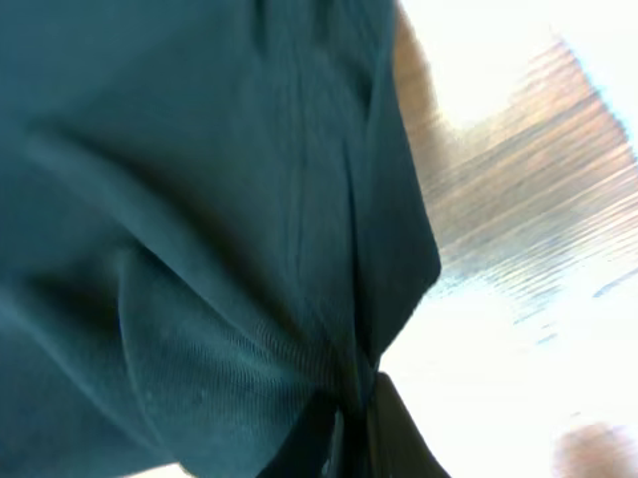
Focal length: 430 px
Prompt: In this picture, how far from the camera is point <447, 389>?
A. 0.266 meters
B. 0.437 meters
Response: A. 0.266 meters

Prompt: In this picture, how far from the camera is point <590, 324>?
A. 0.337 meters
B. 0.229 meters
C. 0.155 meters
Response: B. 0.229 meters

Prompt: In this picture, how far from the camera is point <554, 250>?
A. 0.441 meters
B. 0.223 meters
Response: B. 0.223 meters

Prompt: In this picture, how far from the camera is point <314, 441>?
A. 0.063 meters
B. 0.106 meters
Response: A. 0.063 meters

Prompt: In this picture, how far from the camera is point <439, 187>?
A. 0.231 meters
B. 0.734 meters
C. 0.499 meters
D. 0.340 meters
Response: A. 0.231 meters

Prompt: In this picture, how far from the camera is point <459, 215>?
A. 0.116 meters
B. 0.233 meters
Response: B. 0.233 meters

